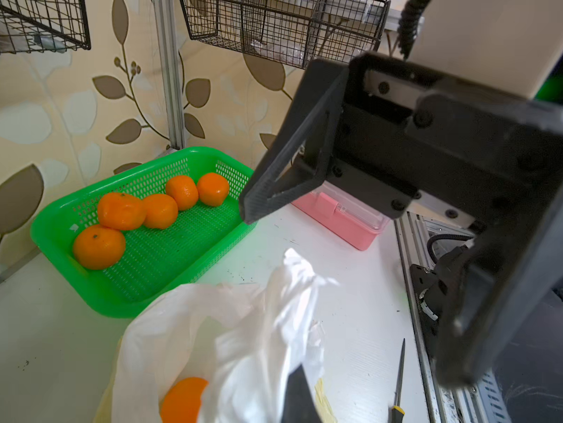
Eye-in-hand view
Guess how far the green basket at column 61, row 219 is from the lens. [inches]
15.1
Checking: how far is the green basket at column 61, row 219 from the surface at column 305, row 48, in inches?
19.9
Tell me how far into the scene the surface at column 515, row 400 sits, measured from the camera. [inches]
15.6
Which object has the greater depth, the surface at column 17, row 129 or the surface at column 515, row 317?
surface at column 17, row 129
How much distance separates the camera from the surface at column 305, row 48, in inches?
17.0
What is the depth value of the surface at column 190, row 227, in inches?
20.5
Would the surface at column 134, row 67 be farther from the viewpoint than the surface at column 364, row 376? Reply YES or NO.
YES
From the surface at column 515, row 400, how far is the surface at column 515, row 317, in inches?
21.0
